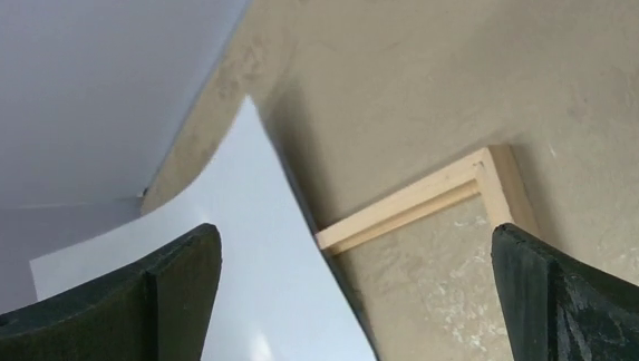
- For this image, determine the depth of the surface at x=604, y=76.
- 22.1 cm.
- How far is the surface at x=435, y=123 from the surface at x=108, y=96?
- Roughly 52.7 cm.
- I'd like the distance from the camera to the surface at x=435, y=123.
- Its depth is about 31.5 cm.
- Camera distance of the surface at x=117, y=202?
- Maybe 103.5 cm.
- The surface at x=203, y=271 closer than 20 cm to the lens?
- Yes.
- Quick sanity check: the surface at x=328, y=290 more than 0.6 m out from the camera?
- No.
